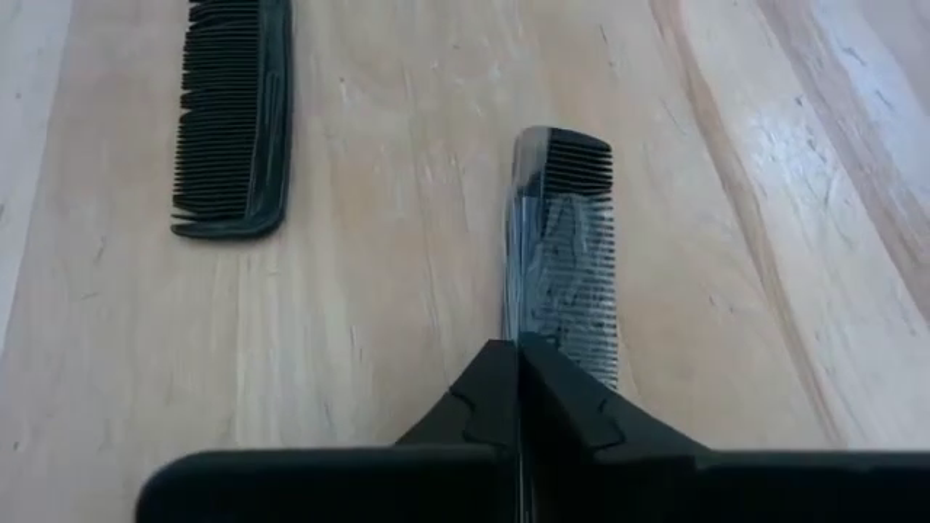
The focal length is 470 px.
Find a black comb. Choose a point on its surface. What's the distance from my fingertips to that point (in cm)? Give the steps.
Where the fingertips would meet: pixel (512, 349), depth ≈ 11.0 cm
Black comb: pixel (234, 135), depth ≈ 12.3 cm
Ahead = object depth − fingertip depth = 12.3 − 11.0 = 1.3 cm
Right of the fingertips ≈ -7.2 cm
Down from the fingertips ≈ -5.4 cm
Distance = √(ahead² + right² + down²) = √(1.3² + (-7.2)² + (-5.4)²) = 9.1 cm
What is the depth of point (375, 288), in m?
0.12
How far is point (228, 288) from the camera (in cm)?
11.0
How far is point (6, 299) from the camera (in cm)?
10.2
